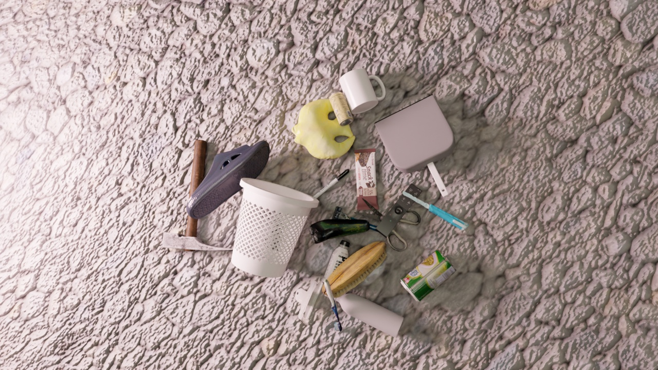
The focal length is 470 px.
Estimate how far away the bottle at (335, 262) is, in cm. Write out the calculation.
Edges: (349, 243), (323, 278)
Actual span parallel to the image plane ≈ 10.9 cm
Span in the image = √((349 - 323)² + (278 - 243)²) = 44 px
Distance from the camera = focal length · actual span / span in the image = 470 · 10.9 / 44 = 116.4 cm
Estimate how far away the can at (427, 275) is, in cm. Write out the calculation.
Edges: (408, 292), (447, 259)
Actual span parallel to the image plane ≈ 12.3 cm
Span in the image = √((447 - 408)² + (292 - 259)²) = 51 px
Distance from the camera = focal length · actual span / span in the image = 470 · 12.3 / 51 = 113.4 cm
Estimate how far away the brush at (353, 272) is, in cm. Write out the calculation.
Edges: (331, 290), (385, 243)
Actual span parallel to the image plane ≈ 17.4 cm
Span in the image = √((385 - 331)² + (290 - 243)²) = 72 px
Distance from the camera = focal length · actual span / span in the image = 470 · 17.4 / 72 = 113.6 cm
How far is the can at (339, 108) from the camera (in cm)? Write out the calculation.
Edges: (335, 92), (347, 124)
Actual span parallel to the image plane ≈ 8.8 cm
Span in the image = √((347 - 335)² + (124 - 92)²) = 34 px
Distance from the camera = focal length · actual span / span in the image = 470 · 8.8 / 34 = 121.6 cm
